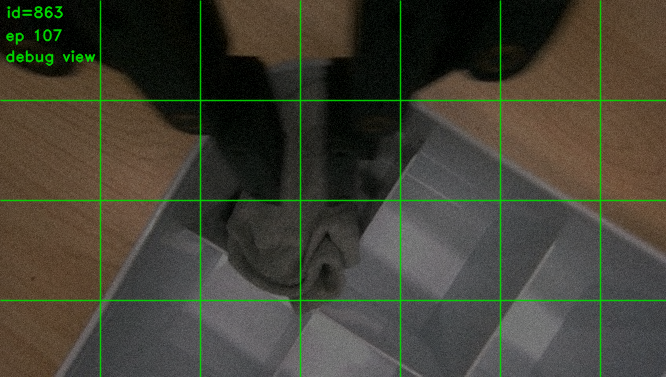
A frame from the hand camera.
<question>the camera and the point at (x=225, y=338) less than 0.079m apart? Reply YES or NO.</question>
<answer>NO</answer>
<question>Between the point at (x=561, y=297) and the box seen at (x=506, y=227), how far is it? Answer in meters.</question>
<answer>0.058</answer>
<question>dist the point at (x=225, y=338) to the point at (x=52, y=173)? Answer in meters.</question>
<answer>0.132</answer>
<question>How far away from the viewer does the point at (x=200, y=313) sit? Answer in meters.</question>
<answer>0.184</answer>
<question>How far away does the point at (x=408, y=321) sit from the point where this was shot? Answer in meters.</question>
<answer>0.180</answer>
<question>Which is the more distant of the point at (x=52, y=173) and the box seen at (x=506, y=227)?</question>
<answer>point at (x=52, y=173)</answer>
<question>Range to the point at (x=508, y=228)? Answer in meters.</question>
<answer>0.160</answer>
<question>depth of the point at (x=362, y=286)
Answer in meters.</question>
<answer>0.181</answer>
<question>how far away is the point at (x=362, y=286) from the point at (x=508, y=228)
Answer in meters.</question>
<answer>0.078</answer>
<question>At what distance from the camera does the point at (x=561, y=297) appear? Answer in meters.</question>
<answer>0.179</answer>
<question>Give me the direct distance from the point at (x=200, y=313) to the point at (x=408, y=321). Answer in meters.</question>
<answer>0.113</answer>
